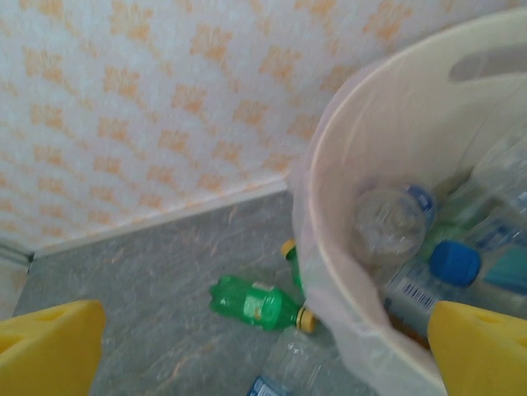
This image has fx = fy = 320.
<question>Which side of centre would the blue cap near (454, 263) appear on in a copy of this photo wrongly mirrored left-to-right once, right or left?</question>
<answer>Left</answer>
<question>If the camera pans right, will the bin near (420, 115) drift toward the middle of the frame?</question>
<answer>Yes</answer>
